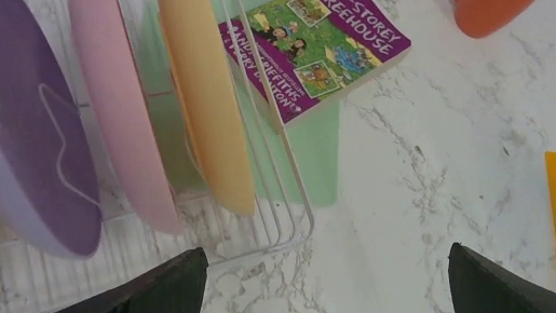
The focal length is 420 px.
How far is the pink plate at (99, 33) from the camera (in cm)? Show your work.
Physical span ≈ 2.8 cm
Edges: (90, 103), (141, 89)
Apparent span = √((141 − 90)² + (103 − 89)²) = 53 px
Distance from the camera = focal length × physical span ÷ apparent span = 420 × 2.8 ÷ 53 = 22.2 cm
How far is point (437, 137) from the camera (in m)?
0.51
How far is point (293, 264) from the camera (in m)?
0.42
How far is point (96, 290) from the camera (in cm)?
35.8
